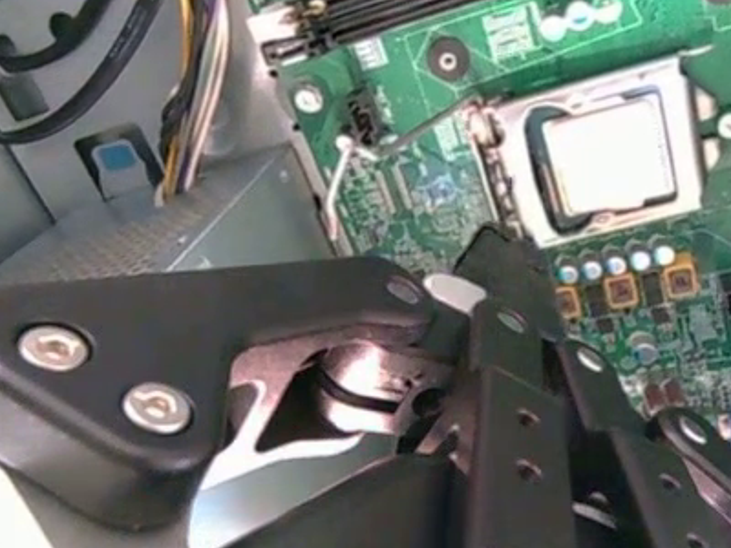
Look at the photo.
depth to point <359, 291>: 0.11 metres
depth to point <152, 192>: 0.25 metres
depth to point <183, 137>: 0.23 metres
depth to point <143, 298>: 0.09 metres
